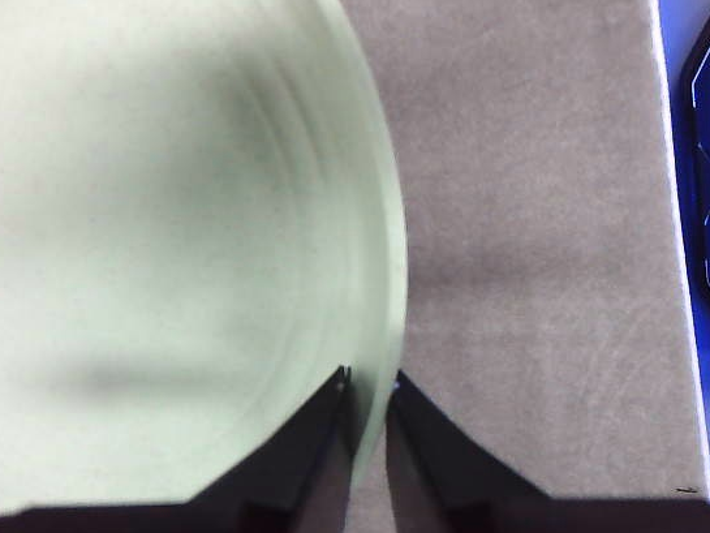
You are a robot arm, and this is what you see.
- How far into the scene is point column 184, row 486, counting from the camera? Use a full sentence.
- Seen from the camera, point column 184, row 486 lies at a depth of 0.156 metres.
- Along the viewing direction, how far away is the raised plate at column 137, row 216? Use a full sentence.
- The distance between the camera and the raised plate at column 137, row 216 comes out to 0.157 metres.
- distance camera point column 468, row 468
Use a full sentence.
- Point column 468, row 468 sits 0.087 metres from the camera.
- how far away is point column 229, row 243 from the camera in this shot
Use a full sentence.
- From the viewpoint of this photo, point column 229, row 243 is 0.159 metres away.
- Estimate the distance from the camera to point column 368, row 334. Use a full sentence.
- Judging by eye, point column 368, row 334 is 0.141 metres from the camera.
